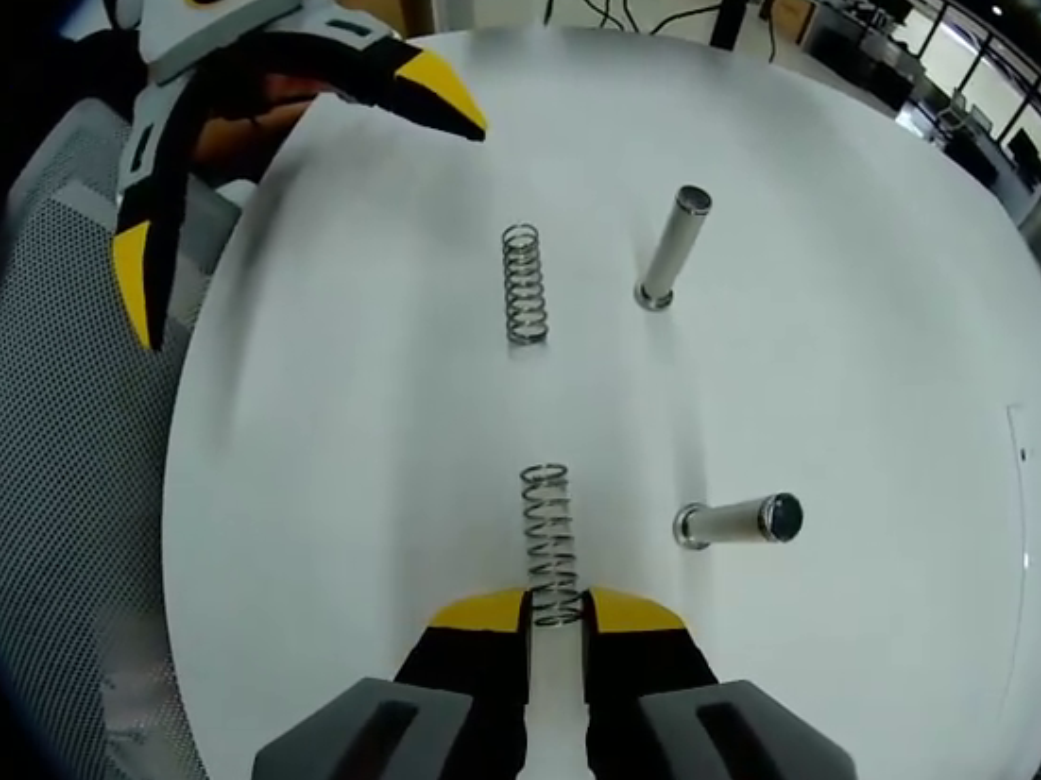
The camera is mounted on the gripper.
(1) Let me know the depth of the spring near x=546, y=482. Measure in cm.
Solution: 13.4 cm
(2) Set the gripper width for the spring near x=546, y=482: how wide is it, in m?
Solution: 0.015 m
